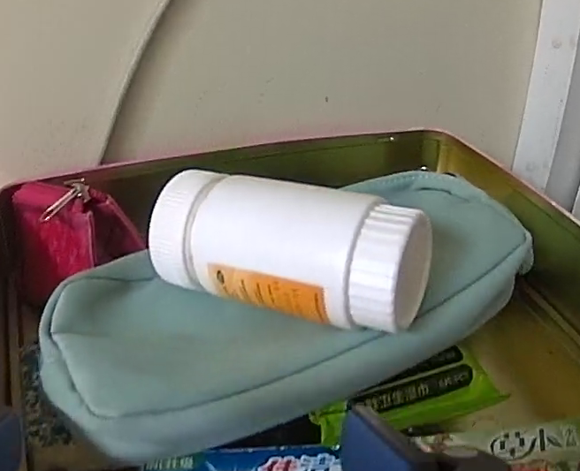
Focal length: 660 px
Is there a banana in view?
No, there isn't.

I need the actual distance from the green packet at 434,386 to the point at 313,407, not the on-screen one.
Looks like 5.8 cm.

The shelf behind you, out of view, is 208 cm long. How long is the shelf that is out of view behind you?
The shelf is 208 cm long.

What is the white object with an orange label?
It is a white bottle with a ridged cap.

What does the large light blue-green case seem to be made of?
It seems to be made of soft fabric.

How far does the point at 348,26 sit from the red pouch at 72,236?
Straight line: 23.3 cm.

